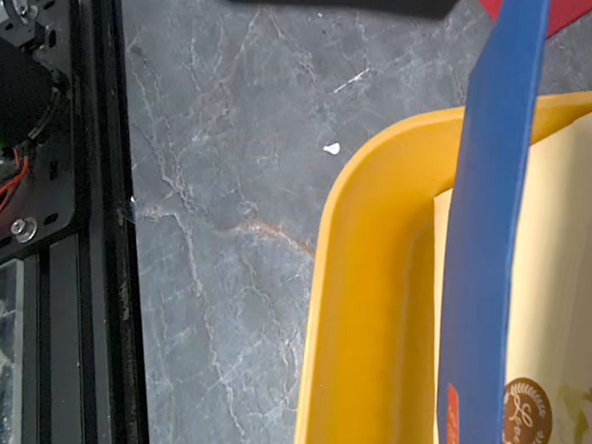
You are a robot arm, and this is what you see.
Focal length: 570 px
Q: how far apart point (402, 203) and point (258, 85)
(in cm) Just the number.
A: 15.8
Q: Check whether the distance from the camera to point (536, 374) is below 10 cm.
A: no
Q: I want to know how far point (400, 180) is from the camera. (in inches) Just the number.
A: 11.1
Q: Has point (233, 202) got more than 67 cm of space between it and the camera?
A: no
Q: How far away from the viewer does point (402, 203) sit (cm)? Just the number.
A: 28.7
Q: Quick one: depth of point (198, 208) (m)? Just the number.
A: 0.392
